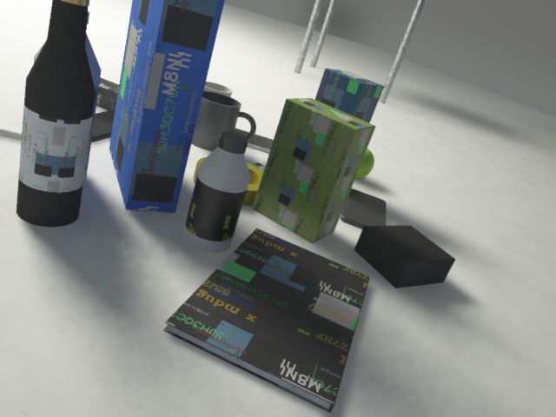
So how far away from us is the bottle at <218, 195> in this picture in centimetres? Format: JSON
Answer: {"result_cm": 48.9}
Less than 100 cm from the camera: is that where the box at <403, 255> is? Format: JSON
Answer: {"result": true}
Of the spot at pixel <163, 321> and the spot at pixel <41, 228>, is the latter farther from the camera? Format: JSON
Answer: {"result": true}
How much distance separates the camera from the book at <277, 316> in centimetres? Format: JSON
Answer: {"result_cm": 43.6}
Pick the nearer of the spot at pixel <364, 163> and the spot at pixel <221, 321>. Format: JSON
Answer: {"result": "spot at pixel <221, 321>"}
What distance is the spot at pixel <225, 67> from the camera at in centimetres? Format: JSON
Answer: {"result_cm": 159.3}
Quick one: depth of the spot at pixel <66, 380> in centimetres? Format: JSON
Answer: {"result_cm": 32.0}
